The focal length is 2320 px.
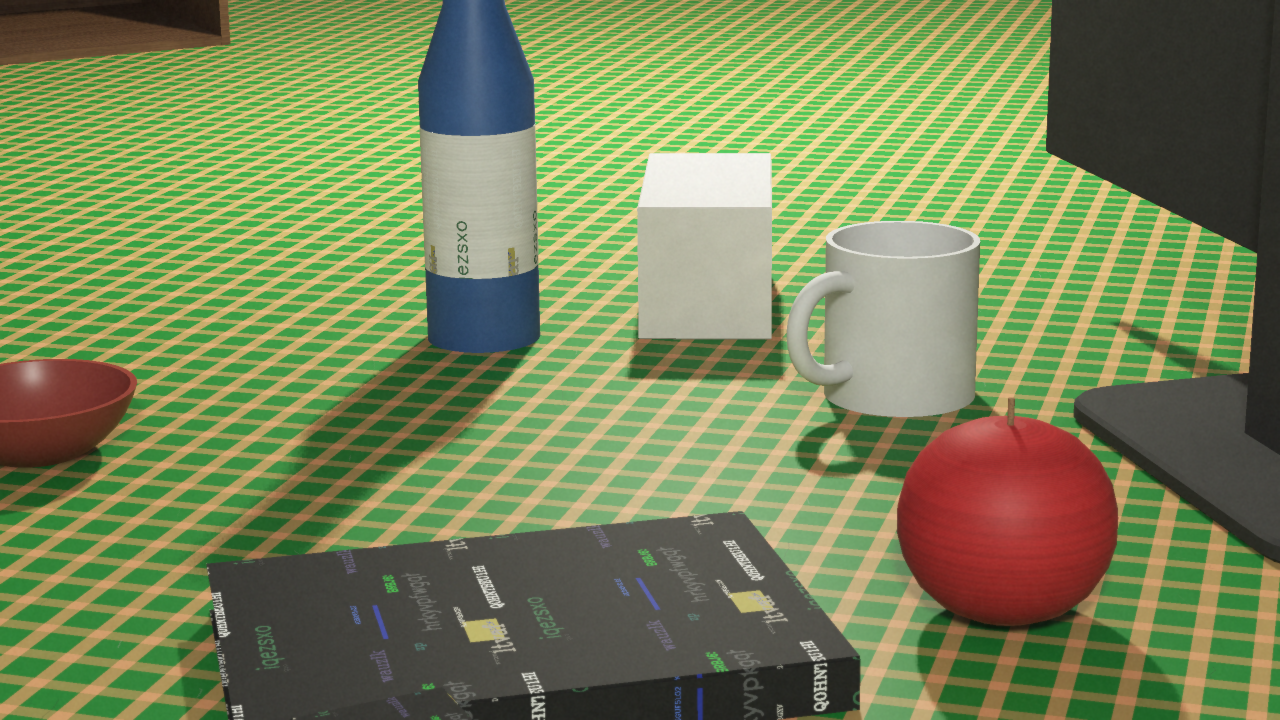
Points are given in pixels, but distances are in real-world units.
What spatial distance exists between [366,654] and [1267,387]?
441 mm

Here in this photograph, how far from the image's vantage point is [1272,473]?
992 millimetres

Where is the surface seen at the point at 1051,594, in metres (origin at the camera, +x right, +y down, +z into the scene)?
(0.148, 0.085, 0.836)

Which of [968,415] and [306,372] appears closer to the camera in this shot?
[968,415]

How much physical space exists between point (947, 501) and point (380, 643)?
20.9 cm

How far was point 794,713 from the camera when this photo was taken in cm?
79.3

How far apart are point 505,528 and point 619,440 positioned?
0.120 m

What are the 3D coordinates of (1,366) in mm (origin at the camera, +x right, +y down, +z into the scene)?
(-301, 3, 1092)

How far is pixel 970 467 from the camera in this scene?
2.746 feet

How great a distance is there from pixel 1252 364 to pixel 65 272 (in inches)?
27.74

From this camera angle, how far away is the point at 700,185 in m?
1.254

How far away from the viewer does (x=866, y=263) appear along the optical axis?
108.5cm

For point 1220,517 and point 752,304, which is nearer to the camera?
point 1220,517

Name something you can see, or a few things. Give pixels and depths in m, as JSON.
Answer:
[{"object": "mug", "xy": [893, 319], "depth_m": 1.087}]

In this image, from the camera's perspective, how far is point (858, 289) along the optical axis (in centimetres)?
109.1

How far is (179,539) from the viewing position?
0.959 metres

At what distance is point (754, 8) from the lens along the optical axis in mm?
2339

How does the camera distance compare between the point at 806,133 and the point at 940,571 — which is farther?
the point at 806,133
